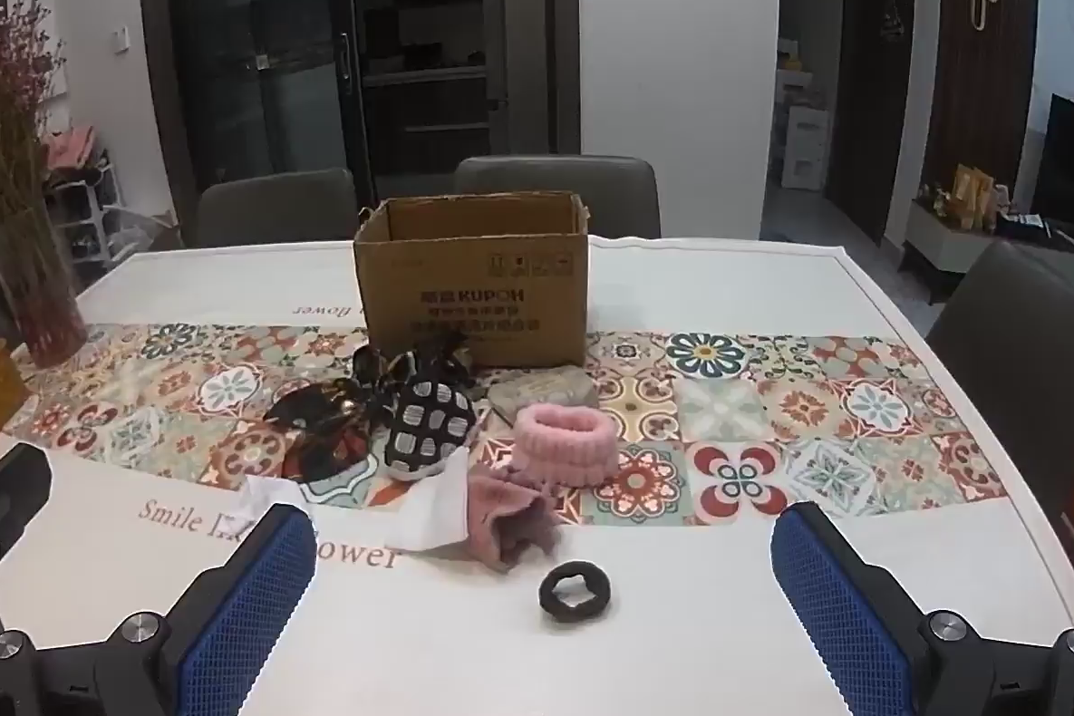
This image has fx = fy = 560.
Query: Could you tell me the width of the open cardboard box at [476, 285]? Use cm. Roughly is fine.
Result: 23 cm
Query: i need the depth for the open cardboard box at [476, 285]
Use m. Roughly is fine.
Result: 0.54 m
